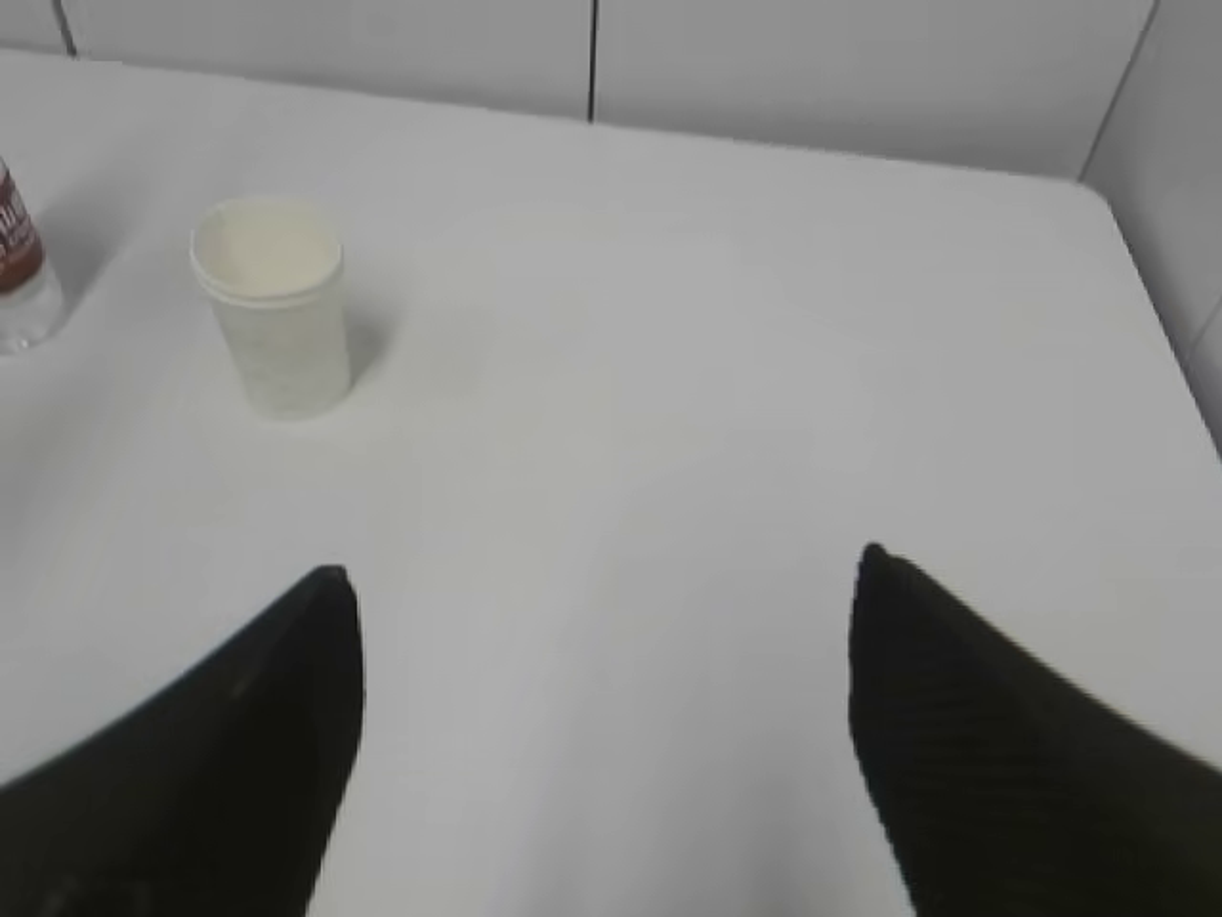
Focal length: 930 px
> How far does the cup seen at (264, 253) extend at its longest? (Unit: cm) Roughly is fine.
11cm.
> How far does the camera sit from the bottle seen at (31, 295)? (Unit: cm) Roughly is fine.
49cm.
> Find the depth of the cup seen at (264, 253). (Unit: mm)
470mm.
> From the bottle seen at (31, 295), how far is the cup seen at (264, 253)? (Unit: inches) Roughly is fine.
5in.
